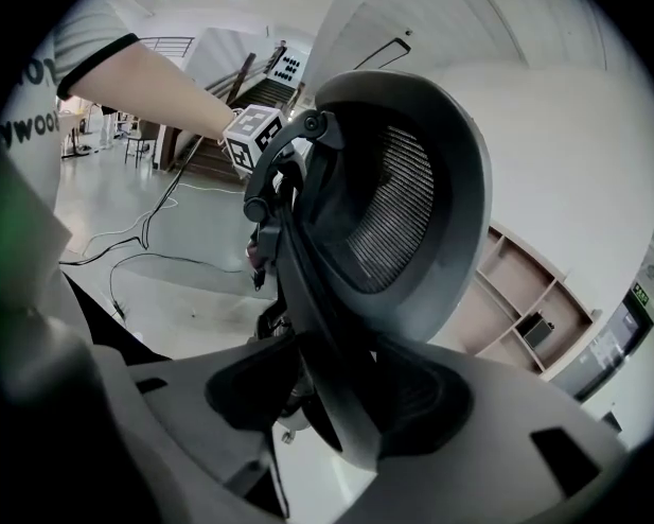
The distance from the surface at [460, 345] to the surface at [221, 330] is 1.365 m.
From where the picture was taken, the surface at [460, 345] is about 0.642 m away.
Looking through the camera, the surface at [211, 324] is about 0.849 m away.
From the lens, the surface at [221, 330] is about 0.844 m away.
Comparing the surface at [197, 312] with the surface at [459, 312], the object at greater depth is the surface at [197, 312].
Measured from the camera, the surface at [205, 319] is 0.850 m away.
